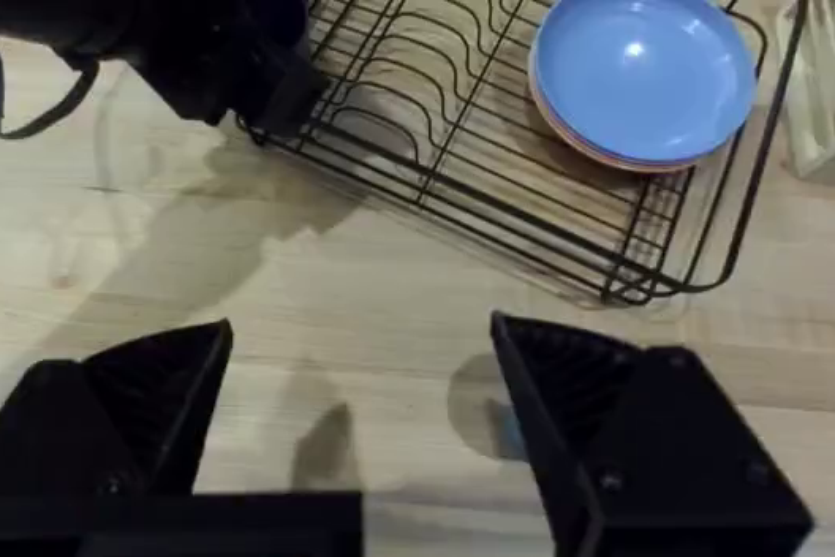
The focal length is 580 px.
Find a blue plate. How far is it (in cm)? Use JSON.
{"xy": [647, 81], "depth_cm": 49.0}
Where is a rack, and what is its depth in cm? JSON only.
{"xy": [426, 127], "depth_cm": 50.9}
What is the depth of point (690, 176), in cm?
49.2
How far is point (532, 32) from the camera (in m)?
0.544
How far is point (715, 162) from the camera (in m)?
0.501
